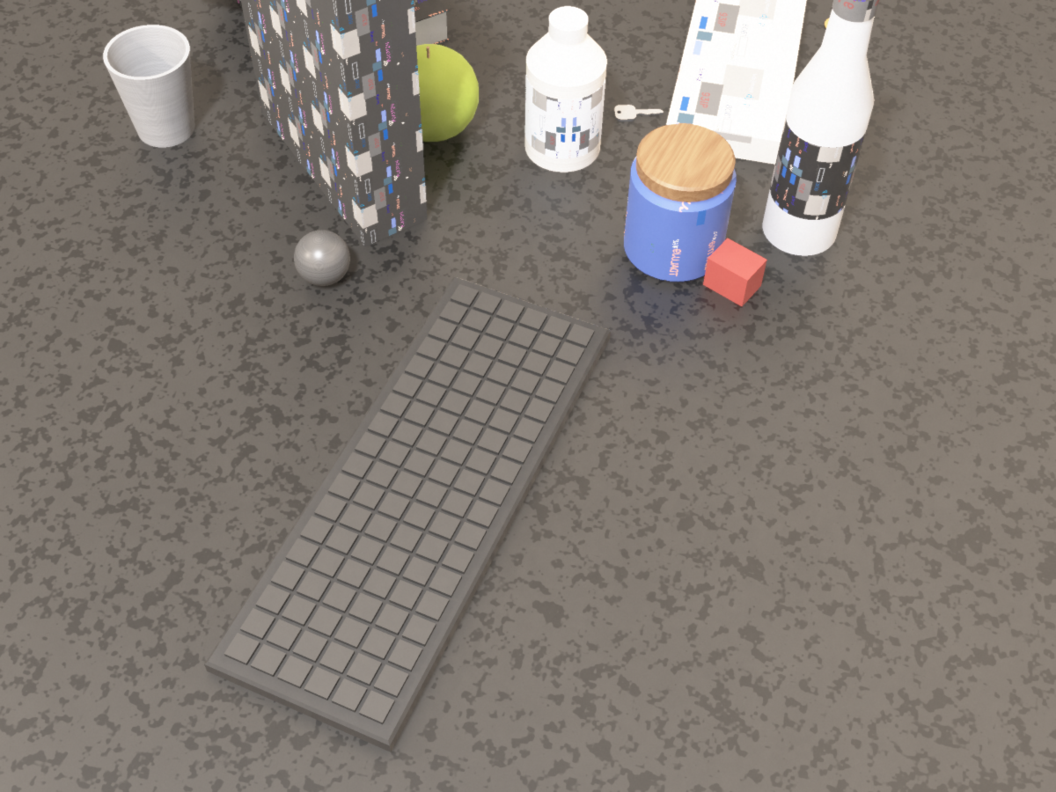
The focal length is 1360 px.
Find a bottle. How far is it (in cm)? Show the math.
Pixel: (565, 94)
Edge pixels: (525, 88), (604, 90)
Size in pixels = sqrt((604 - 525)^2 + (90 - 88)^2) = 79 px
Actual size: about 6.2 cm
Depth = focal length * actual size / size in pixels = 1360 * 6.2 / 79 = 106.7 cm
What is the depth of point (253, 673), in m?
0.841
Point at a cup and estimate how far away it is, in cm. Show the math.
Pixel: (158, 95)
Edge pixels: (134, 27), (186, 138)
Size in pixels = sqrt((186 - 134)^2 + (138 - 27)^2) = 123 px
Actual size: about 9.7 cm
Depth = focal length * actual size / size in pixels = 1360 * 9.7 / 123 = 107.3 cm
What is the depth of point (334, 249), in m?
1.025
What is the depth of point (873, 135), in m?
1.166
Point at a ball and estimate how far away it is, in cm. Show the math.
Pixel: (321, 258)
Edge pixels: (294, 257), (349, 257)
Size in pixels = 349 - 294 = 55 px
Actual size: about 4.2 cm
Depth = focal length * actual size / size in pixels = 1360 * 4.2 / 55 = 103.9 cm
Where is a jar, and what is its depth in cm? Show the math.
Pixel: (678, 201)
Edge pixels: (664, 279), (693, 124)
Size in pixels = sqrt((693 - 664)^2 + (279 - 124)^2) = 158 px
Actual size: about 11.9 cm
Depth = focal length * actual size / size in pixels = 1360 * 11.9 / 158 = 102.4 cm
